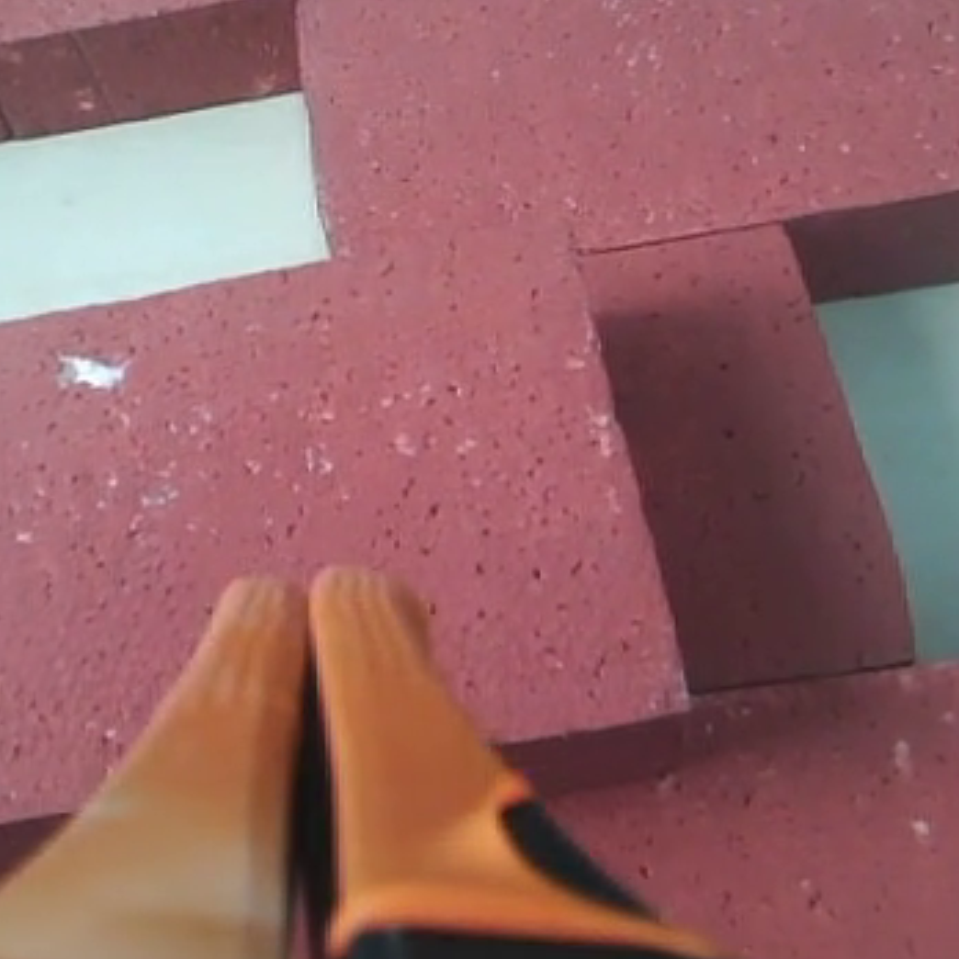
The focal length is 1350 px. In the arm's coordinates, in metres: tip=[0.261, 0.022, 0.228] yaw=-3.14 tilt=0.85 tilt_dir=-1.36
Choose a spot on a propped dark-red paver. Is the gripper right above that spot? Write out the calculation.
Propped dark-red paver: at (108, 511)
Going straight down, the gripper lands at: (509, 873)
Gap right in the image ≈ -0.079 m
Gap up in the image ≈ 0.069 m
Image right, in the arm's axes = (cos(yaw), sin(yaw)) = (cos(-3.14), sin(-3.14)) = (-1.000, -0.002)
Image up, in the arm's axes = (-sin(yaw), cos(yaw)) = (0.002, -1.000)
Move = gap right × image right + gap up × image up = -0.079 × (-1.000, -0.002) + 0.069 × (0.002, -1.000) = (0.079, -0.069) m
Target = tip + move = (0.261, 0.022) + (0.079, -0.069) = (0.340, -0.047) m
Length of the move = √(0.079² + (-0.069)²) = 0.105 m
Lined up (within 0.02 m)? 0.105 ≥ 0.02, so no
